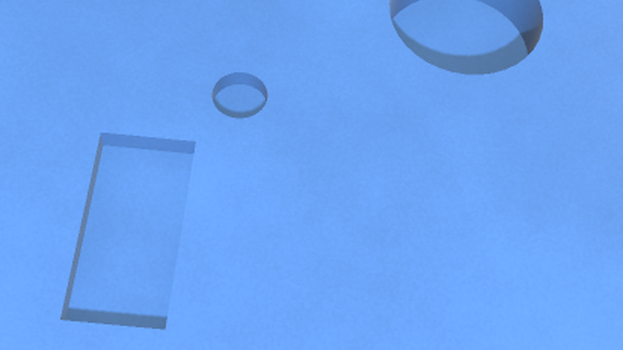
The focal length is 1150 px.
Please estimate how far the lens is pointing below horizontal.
approx. 60°
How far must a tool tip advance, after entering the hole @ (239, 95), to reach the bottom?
approx. 0.2 inches
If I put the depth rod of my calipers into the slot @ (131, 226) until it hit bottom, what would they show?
approx. 0.2 inches
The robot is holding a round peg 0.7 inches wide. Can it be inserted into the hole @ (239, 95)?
no
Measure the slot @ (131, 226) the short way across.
approx. 0.8 inches
